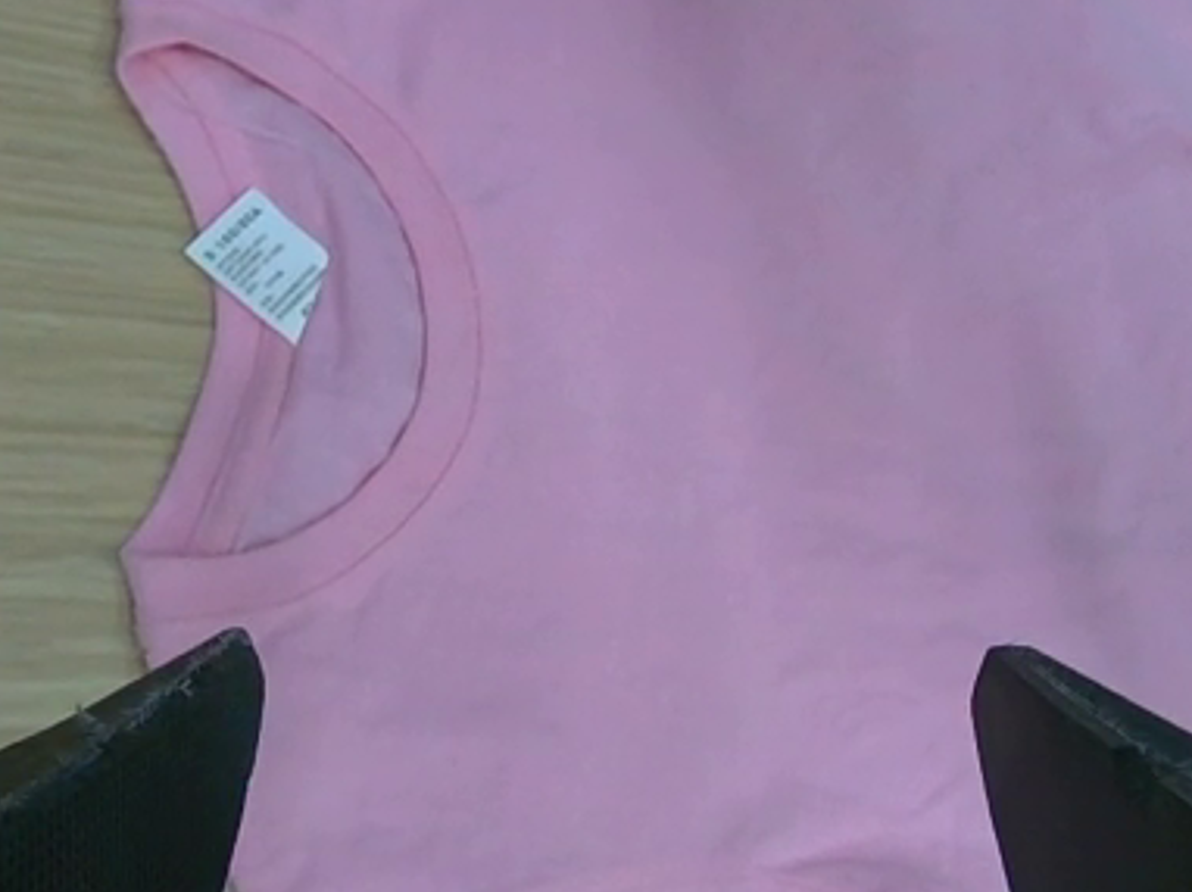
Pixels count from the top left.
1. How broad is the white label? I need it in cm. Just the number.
3.7
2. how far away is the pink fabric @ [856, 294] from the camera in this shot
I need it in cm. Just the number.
48.5
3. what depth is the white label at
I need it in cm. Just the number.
36.9
